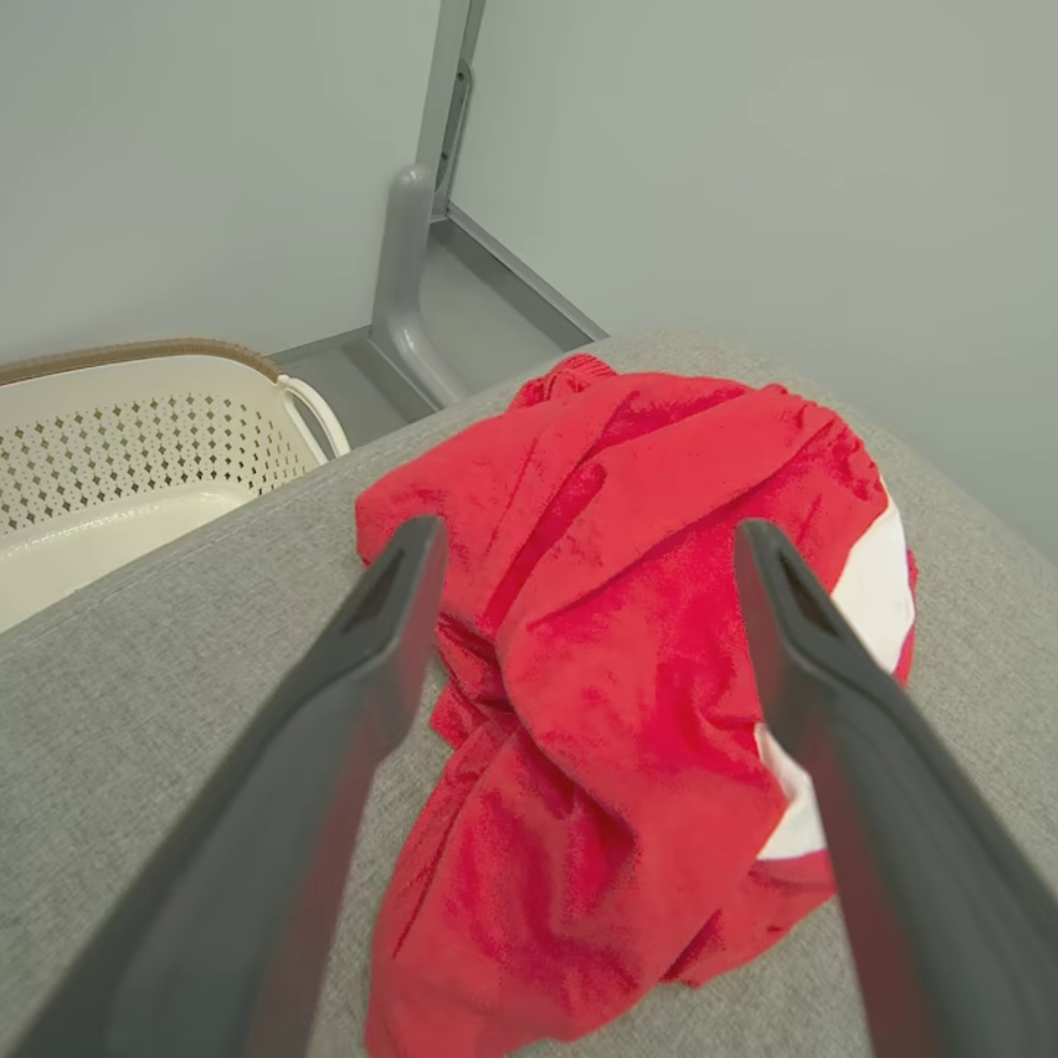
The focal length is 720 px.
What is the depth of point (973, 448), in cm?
62.7
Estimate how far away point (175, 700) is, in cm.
19.7
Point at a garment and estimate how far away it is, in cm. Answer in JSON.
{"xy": [610, 861], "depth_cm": 15.1}
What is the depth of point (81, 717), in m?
0.190
